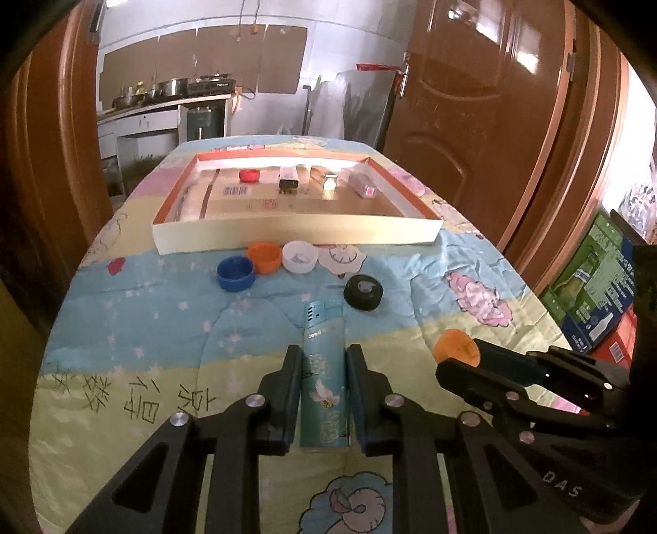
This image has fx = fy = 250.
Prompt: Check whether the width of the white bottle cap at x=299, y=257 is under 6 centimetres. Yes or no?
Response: yes

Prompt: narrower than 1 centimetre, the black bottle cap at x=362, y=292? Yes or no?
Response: no

